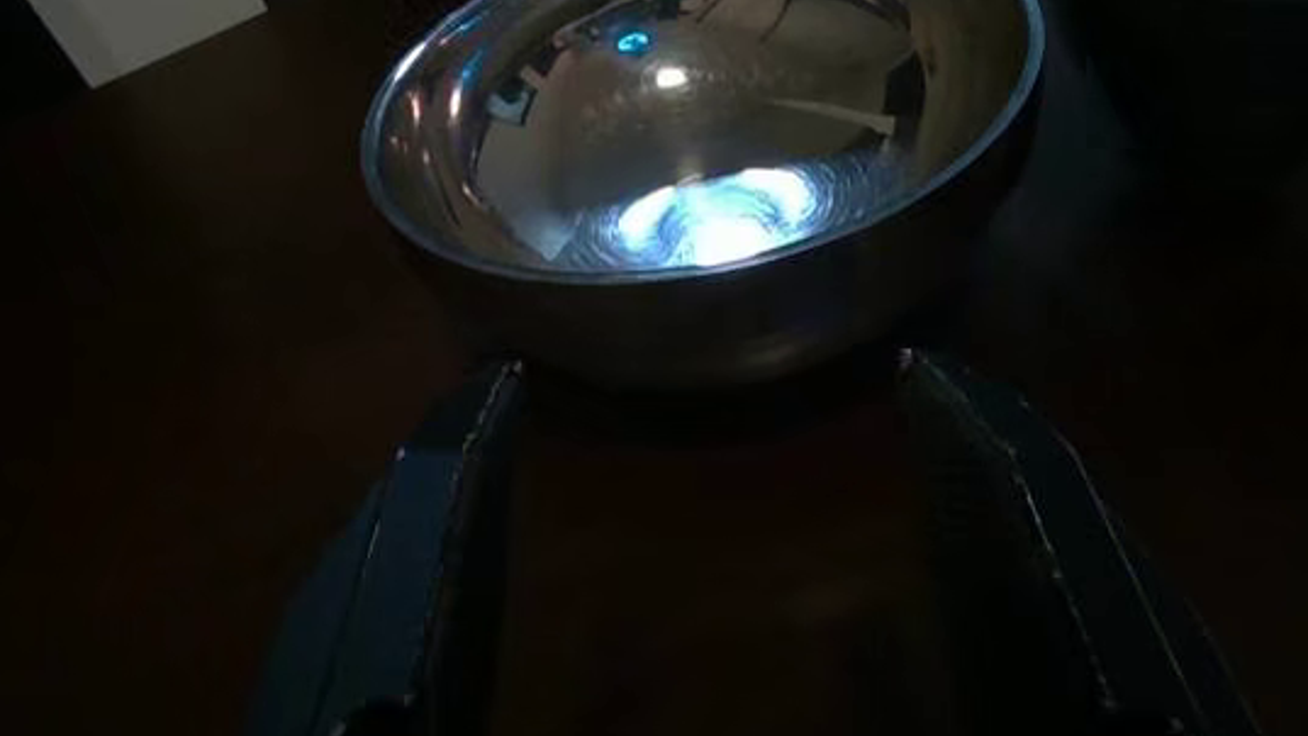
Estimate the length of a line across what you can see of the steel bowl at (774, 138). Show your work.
Real size ~ 14.5 cm
Edges: (370, 189), (1034, 106)
Size in the image = sqrt((1034 - 370)**2 + (189 - 106)**2) = 669 px
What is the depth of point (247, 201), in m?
0.376
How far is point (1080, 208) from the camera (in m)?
0.263
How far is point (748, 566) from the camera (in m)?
0.209
